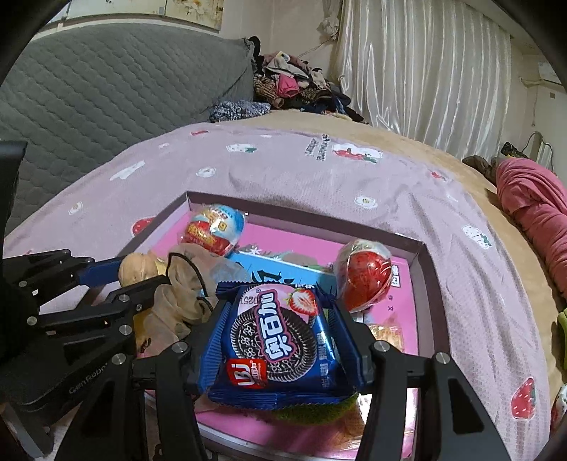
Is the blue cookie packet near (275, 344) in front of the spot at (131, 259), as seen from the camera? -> Yep.
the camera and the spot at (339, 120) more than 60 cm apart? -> Yep.
